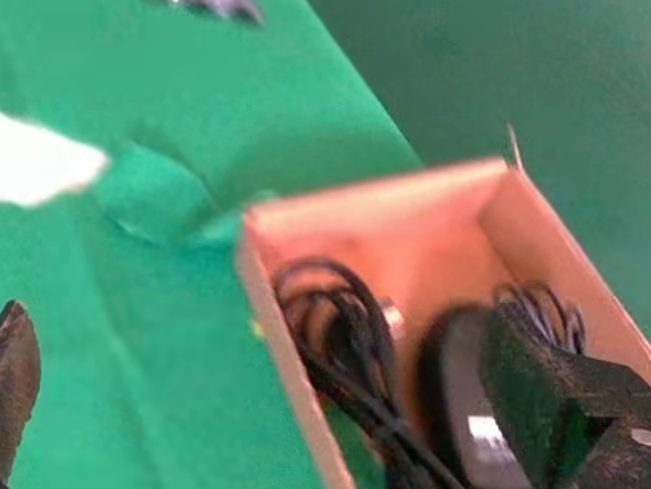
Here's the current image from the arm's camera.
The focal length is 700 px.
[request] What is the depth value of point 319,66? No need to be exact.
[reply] Approximately 57 cm.
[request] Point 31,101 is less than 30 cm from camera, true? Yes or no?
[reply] no
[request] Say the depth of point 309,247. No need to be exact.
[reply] I'd say 44 cm.
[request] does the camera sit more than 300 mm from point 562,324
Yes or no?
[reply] yes
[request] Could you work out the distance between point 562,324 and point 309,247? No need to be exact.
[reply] It's about 16 cm.
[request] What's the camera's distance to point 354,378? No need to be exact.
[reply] About 37 cm.
